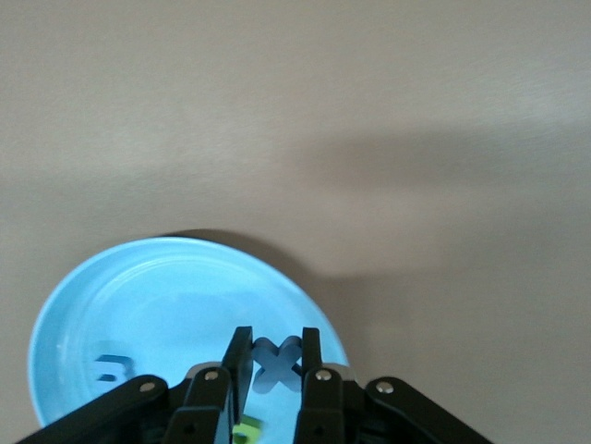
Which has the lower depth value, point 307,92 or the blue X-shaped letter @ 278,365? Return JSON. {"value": "blue X-shaped letter @ 278,365"}
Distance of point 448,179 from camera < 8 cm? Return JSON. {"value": false}
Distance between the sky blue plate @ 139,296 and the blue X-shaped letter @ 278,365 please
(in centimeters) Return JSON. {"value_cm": 12.0}
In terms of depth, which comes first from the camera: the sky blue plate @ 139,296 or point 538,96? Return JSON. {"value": "point 538,96"}
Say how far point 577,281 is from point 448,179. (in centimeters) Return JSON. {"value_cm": 10.0}
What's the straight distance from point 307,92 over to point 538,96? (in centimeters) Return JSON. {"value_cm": 12.6}
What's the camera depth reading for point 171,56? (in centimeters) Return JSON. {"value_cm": 20.2}
